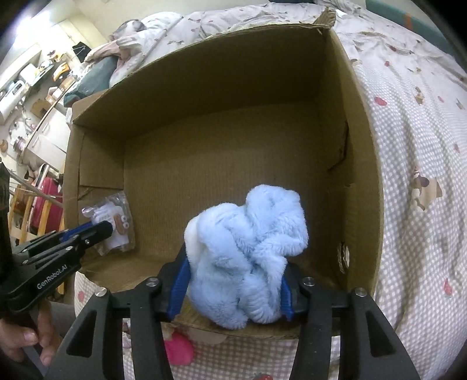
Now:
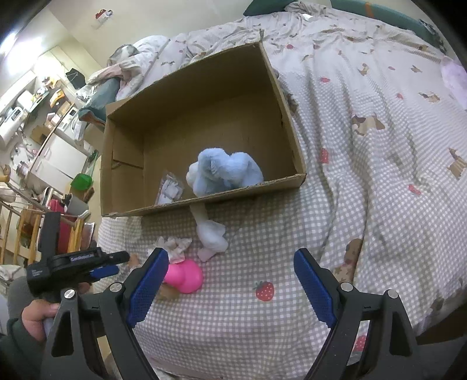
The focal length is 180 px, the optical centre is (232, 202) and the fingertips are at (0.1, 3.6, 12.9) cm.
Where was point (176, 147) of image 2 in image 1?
[167, 170]
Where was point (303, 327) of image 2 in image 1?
out of view
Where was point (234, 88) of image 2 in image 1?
[266, 92]
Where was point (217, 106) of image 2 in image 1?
[234, 114]
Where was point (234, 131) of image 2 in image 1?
[254, 164]
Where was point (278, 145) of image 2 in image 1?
[320, 202]
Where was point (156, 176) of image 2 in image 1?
[136, 209]
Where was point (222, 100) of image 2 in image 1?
[243, 106]
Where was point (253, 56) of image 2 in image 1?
[309, 45]
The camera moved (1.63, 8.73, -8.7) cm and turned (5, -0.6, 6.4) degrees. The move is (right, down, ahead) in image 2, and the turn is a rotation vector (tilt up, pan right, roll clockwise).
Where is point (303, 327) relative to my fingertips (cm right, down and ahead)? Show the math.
Match in image 1: out of view, so can't triangulate
Estimated depth ≈ 14.0 cm
Right of the camera ≈ 7.3 cm
Down from the camera ≈ 12.7 cm
From the fingertips = (right, down, depth) - fingertips = (7.3, 12.7, 14.0) - (0.1, 3.6, 12.9) = (7.2, 9.1, 1.1) cm
Between the fingers? no
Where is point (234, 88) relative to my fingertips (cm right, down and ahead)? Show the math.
Match in image 1: (266, 92)
Lens distortion: too large to triangulate
Estimated depth ≈ 24.7 cm
Right of the camera ≈ 0.4 cm
Down from the camera ≈ -18.3 cm
From the fingertips = (right, down, depth) - fingertips = (0.4, -18.3, 24.7) - (0.1, 3.6, 12.9) = (0.3, -21.9, 11.8) cm
Between the fingers? no
